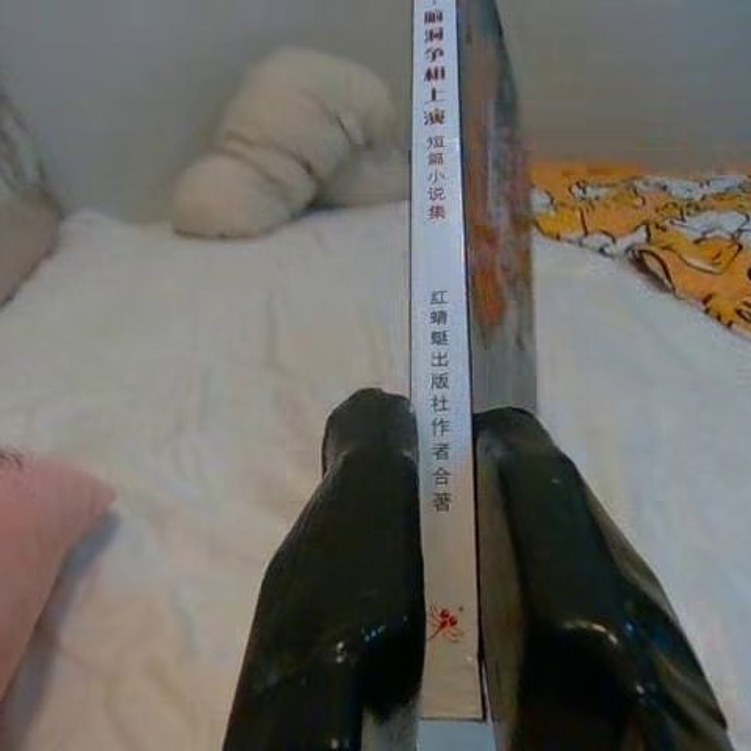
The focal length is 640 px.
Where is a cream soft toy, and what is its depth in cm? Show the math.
Pixel: (304, 133)
Edges: (199, 159), (394, 111)
Size in pixels = √((394 − 199)² + (159 − 111)²) = 201 px
Real size ≈ 33.5 cm
Depth = focal length × real size ÷ size in pixels = 640 × 33.5 ÷ 201 = 106.7 cm
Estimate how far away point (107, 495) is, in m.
0.368
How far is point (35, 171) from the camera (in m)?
1.020
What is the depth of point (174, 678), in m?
0.298
